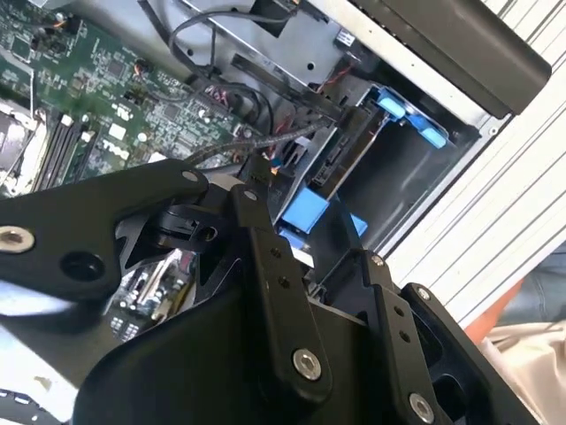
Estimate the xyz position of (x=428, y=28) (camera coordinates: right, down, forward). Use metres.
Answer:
(0.072, -0.090, 0.170)

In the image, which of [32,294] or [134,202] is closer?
[32,294]

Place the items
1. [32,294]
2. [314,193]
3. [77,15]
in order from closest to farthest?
[32,294]
[314,193]
[77,15]

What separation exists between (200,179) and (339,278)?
0.059 m

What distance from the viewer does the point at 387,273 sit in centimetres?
11.8

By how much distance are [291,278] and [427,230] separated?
1.244 feet

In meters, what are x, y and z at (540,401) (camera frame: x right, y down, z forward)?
(0.427, 0.313, 0.573)

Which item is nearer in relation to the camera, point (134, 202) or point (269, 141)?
point (134, 202)

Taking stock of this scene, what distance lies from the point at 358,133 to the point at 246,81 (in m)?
0.158

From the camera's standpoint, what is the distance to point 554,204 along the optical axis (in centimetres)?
41.3

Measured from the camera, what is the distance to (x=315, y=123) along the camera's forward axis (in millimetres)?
227

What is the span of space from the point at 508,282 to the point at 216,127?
425 mm

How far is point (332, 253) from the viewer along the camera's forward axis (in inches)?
5.35

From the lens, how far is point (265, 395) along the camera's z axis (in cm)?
6.1

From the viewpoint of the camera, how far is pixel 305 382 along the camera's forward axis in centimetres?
6.1

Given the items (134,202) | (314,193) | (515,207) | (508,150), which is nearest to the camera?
(134,202)

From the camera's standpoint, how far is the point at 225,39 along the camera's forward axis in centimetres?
31.4

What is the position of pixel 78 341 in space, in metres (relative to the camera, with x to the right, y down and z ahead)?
(-0.037, 0.023, 0.063)

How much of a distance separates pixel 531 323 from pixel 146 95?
2.479 ft

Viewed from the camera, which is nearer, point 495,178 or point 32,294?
point 32,294

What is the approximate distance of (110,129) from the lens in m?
0.334

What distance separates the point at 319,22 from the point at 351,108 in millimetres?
70

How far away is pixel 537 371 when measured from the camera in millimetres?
610
